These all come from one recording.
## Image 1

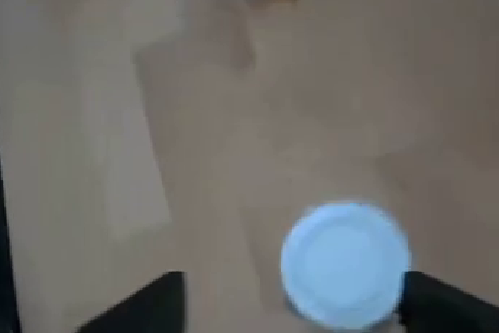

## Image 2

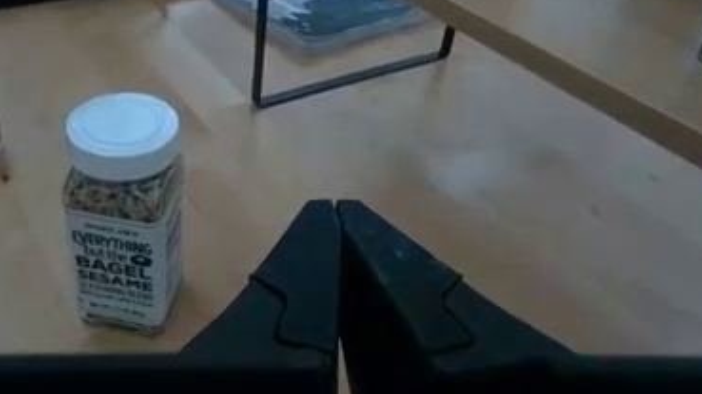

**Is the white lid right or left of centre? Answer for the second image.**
Left.

